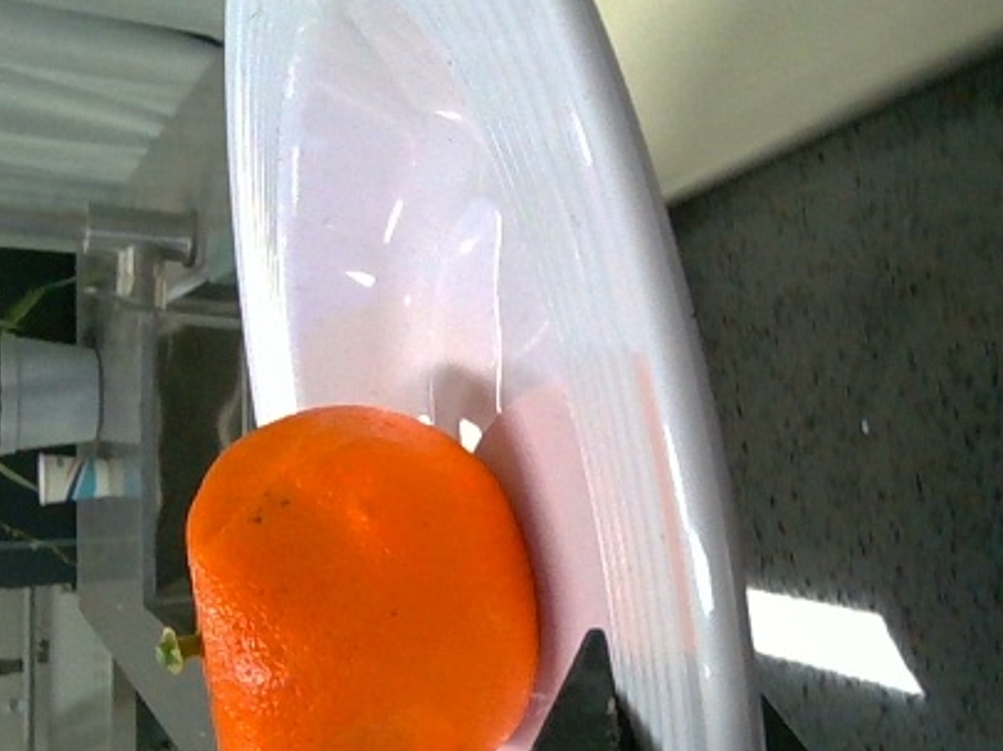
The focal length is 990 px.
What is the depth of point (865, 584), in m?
0.239
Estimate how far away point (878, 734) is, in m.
0.236
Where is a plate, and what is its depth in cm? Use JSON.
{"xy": [455, 240], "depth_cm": 16.9}
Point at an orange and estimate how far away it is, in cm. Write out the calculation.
Pixel: (361, 584)
Edge pixels: (201, 630), (531, 583)
Size in the image = √((531 − 201)² + (630 − 583)²) = 333 px
Physical size ≈ 5.1 cm
Depth = focal length × physical size ÷ size in the image = 990 × 5.1 ÷ 333 = 15.2 cm
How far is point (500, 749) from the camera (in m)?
0.171
